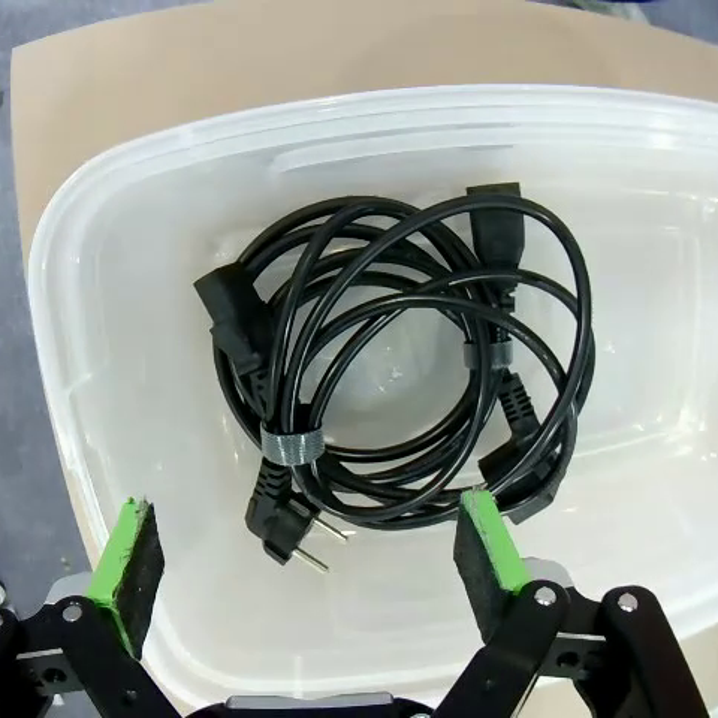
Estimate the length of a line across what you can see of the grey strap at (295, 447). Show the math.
Physical span ≈ 2.3 cm
Endpoints: (262, 447), (323, 447)
Span in the image = 323 - 262 = 61 px
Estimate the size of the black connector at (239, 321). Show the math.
Physical span ≈ 4.1 cm
Endpoints: (214, 270), (262, 367)
Span in the image = sqrt((262 - 214)^2 + (367 - 270)^2) = 108 px
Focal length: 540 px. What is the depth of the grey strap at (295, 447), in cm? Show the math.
Depth = focal length * physical span / span in the image = 540 * 2.3 / 61 = 20.4 cm
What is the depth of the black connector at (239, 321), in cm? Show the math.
Depth = focal length * physical span / span in the image = 540 * 4.1 / 108 = 20.5 cm
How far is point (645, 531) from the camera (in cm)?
23.5
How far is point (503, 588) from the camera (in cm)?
10.1
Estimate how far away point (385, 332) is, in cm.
24.3
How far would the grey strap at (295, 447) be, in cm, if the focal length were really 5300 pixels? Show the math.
Depth = focal length * physical span / span in the image = 5300 * 2.3 / 61 = 199.8 cm
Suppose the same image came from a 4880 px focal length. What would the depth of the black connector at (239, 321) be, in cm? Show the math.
Depth = focal length * physical span / span in the image = 4880 * 4.1 / 108 = 185.3 cm
